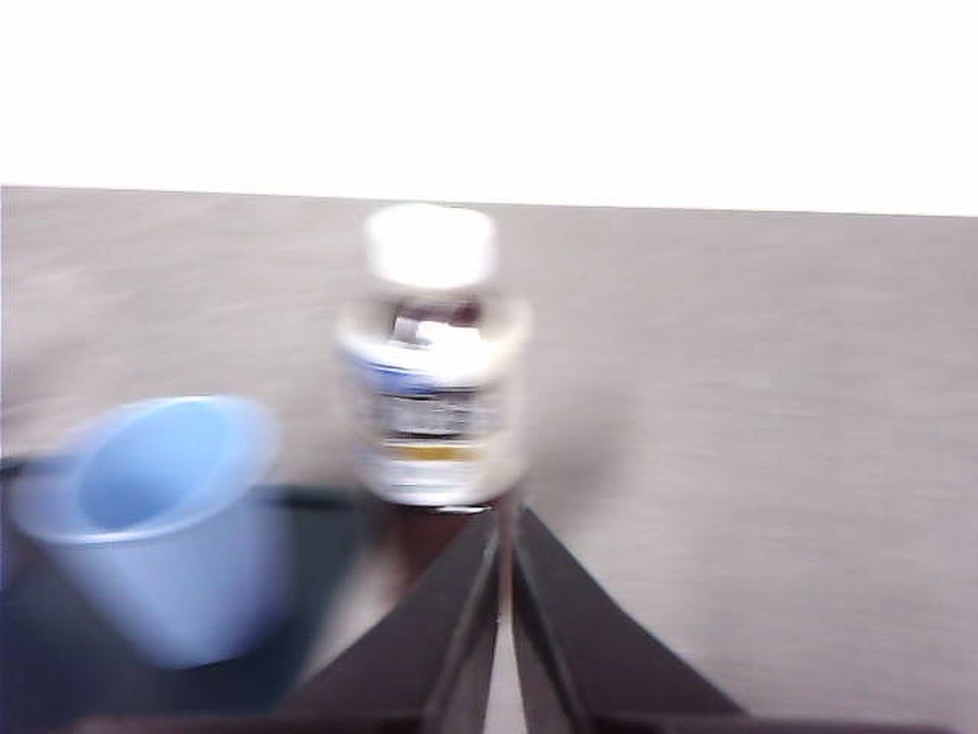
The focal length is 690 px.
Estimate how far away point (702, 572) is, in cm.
36.2
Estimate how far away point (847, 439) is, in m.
0.435
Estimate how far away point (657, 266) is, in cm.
60.7
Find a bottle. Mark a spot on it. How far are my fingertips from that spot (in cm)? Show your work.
Where the fingertips would meet: at (506, 530), depth ≈ 12.3 cm
Bottle: at (433, 343), depth ≈ 23.6 cm
Forward = object depth - fingertip depth = 23.6 - 12.3 = 11.3 cm
Right of the fingertips ≈ -2.4 cm
Down from the fingertips ≈ -3.7 cm
Distance = sqrt(forward^2 + right^2 + down^2) = sqrt(11.3^2 + (-2.4)^2 + (-3.7)^2) = 12.1 cm
